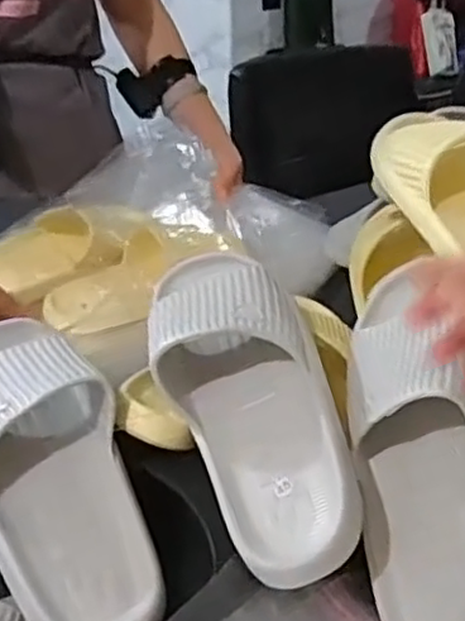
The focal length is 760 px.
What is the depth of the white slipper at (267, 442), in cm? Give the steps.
Edges: (186, 261), (335, 570)
True size across the view ≈ 24.5 cm
Size in the image = √((335 − 186)² + (570 − 261)²) = 343 px
Depth = focal length × true size ÷ size in the image = 760 × 24.5 ÷ 343 = 54.3 cm
